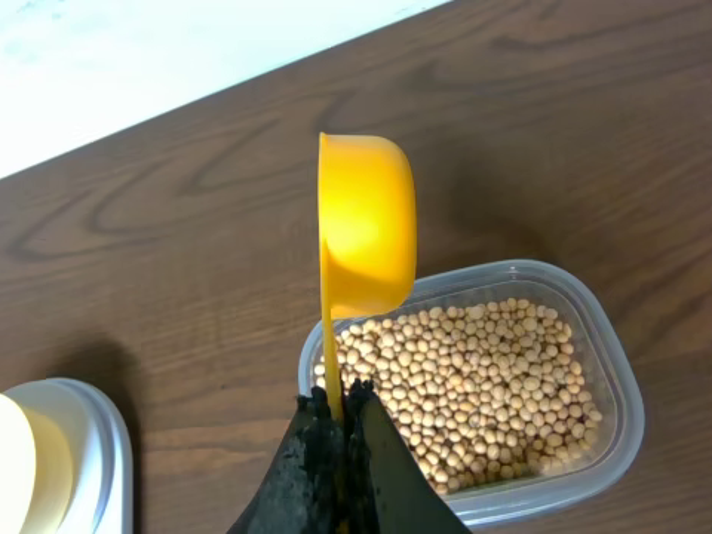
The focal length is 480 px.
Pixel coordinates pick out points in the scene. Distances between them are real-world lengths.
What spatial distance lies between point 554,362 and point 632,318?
78 mm

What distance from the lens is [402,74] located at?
0.43 m

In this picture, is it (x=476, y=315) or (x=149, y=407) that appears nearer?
(x=476, y=315)

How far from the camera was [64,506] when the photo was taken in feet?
0.96

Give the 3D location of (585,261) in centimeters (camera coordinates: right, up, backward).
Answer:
(15.1, 0.3, -32.8)

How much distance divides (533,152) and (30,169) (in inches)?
19.99

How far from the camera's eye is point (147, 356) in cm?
37.5

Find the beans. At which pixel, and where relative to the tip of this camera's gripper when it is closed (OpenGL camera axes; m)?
[479,387], offset (0.074, -0.032, -0.173)

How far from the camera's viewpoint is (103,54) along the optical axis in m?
0.41

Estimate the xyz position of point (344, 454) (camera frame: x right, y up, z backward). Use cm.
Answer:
(-0.2, -3.0, -7.7)

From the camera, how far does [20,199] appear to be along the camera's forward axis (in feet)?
1.60

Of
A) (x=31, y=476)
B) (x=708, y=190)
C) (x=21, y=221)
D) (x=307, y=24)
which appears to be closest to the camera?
(x=31, y=476)

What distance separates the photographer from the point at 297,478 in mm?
69

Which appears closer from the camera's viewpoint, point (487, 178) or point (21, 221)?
point (487, 178)

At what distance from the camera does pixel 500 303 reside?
0.28 meters

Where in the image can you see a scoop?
[368,223]

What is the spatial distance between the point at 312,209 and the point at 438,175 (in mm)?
104

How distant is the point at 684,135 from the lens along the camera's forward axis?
34.9 cm

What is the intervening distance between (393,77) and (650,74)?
0.20m
